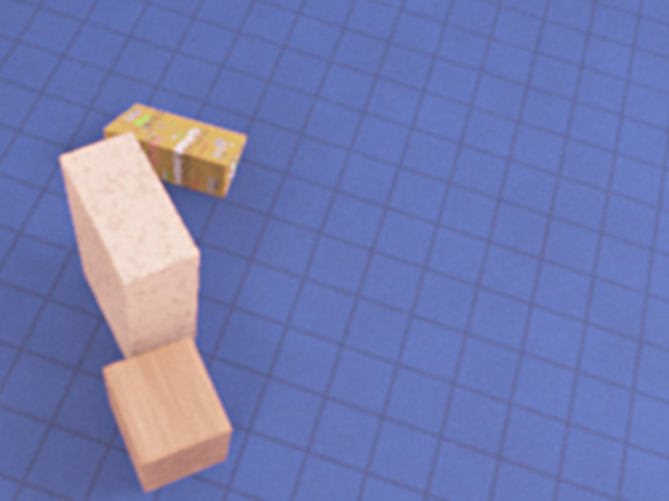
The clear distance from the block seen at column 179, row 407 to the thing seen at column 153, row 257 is 1.0 cm.
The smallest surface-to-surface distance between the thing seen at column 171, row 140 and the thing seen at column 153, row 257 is 6.1 cm.
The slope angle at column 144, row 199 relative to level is 0 degrees.
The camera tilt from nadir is 31 degrees.
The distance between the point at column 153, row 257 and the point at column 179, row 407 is 9.1 cm.
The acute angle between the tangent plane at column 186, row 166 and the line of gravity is 1 degree.
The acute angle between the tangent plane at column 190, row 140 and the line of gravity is 56 degrees.
